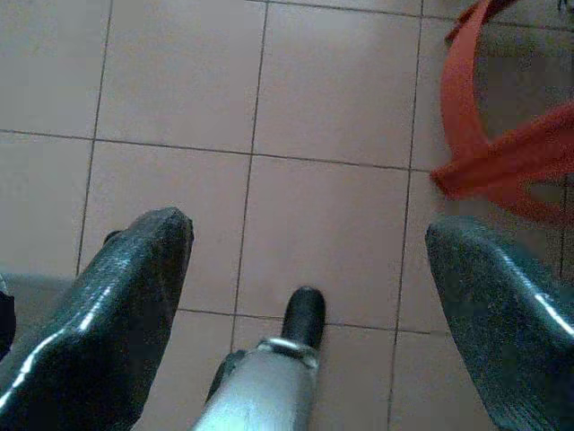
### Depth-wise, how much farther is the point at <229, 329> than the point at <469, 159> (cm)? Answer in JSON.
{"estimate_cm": 9.4}

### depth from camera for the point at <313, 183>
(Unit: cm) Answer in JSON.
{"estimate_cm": 68.2}

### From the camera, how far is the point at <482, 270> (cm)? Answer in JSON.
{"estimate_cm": 7.4}

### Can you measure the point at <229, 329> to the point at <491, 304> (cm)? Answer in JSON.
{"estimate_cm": 64.0}

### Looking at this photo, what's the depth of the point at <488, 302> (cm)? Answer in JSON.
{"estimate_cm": 7.2}

